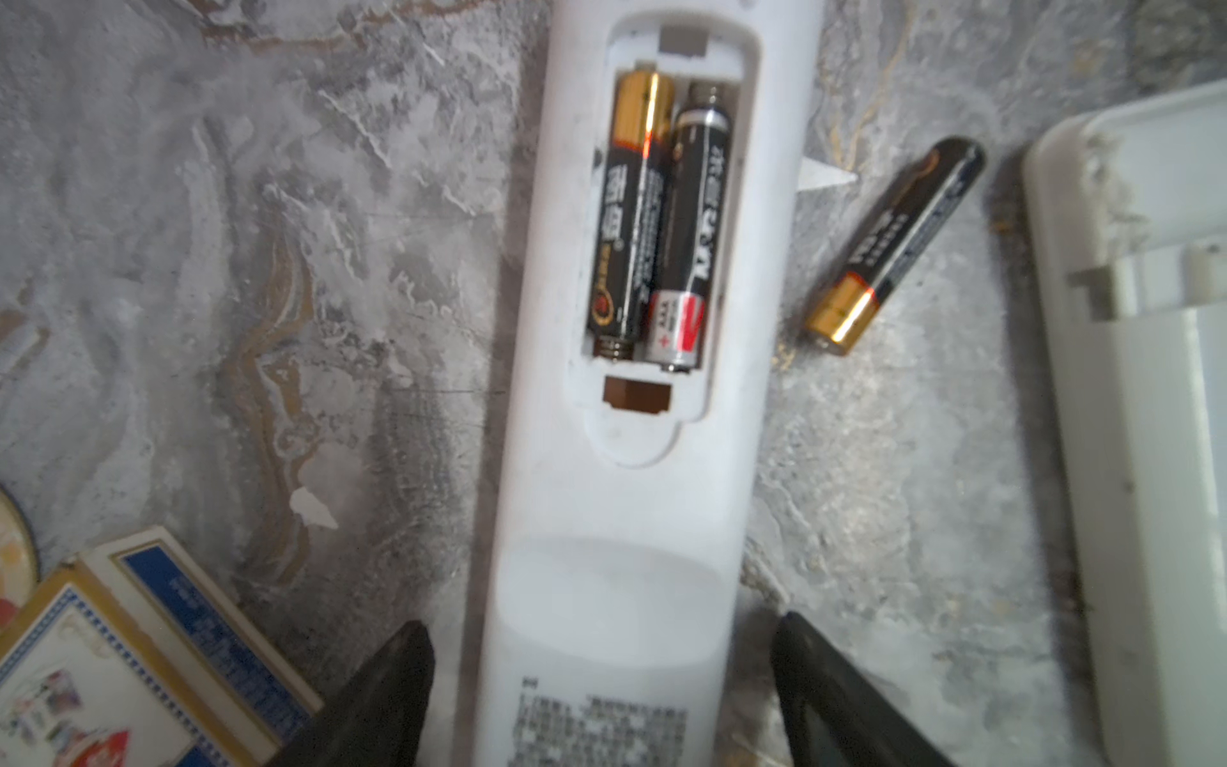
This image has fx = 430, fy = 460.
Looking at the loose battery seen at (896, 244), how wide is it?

Around 1.0 cm across.

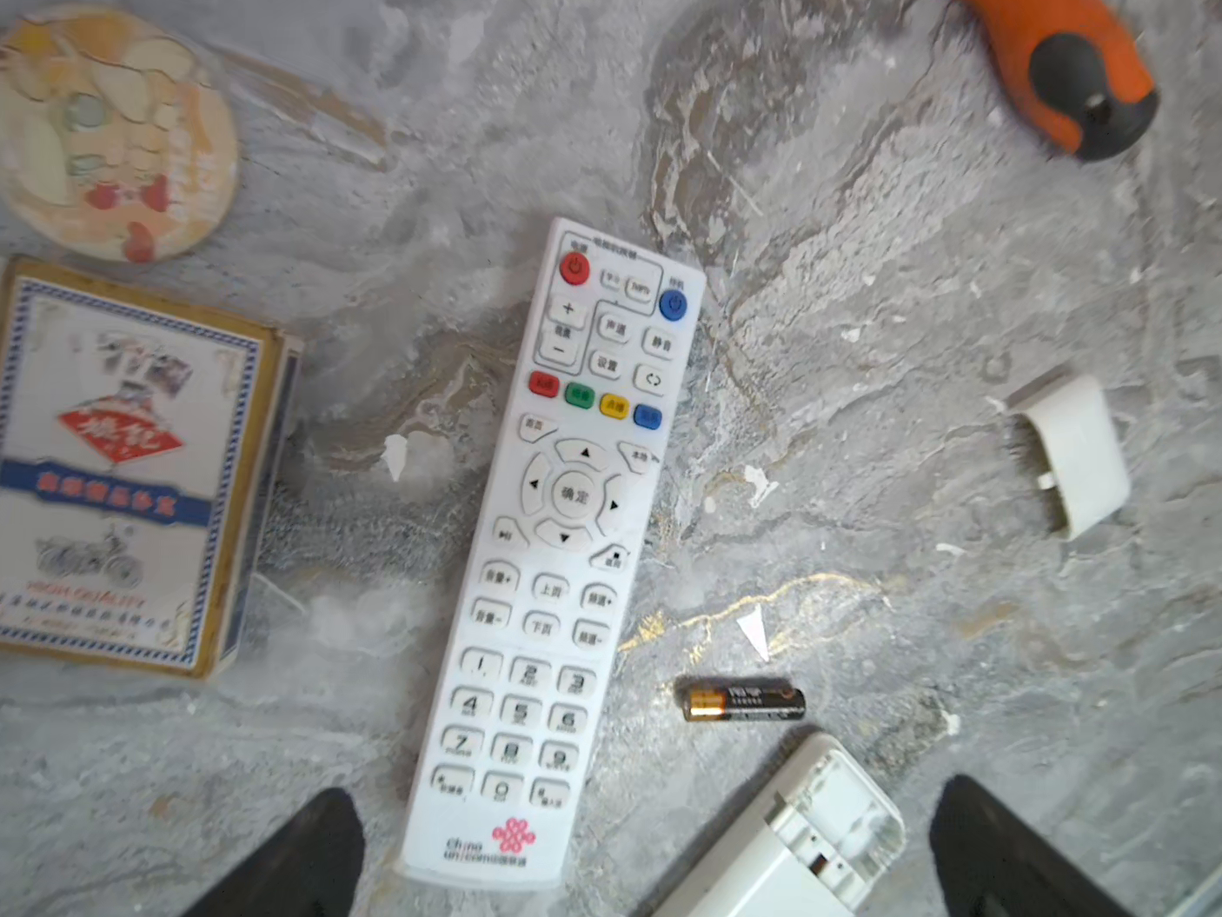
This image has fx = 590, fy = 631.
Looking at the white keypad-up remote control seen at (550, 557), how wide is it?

Around 4.8 cm across.

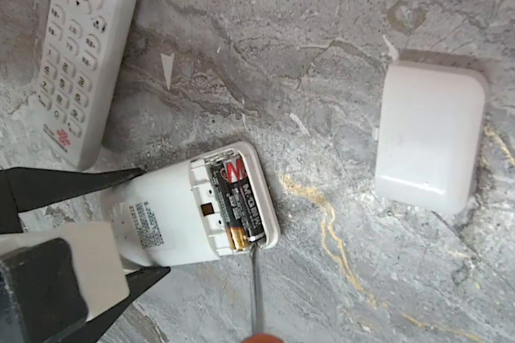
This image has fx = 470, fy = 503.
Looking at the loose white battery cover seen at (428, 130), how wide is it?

Around 3.7 cm across.

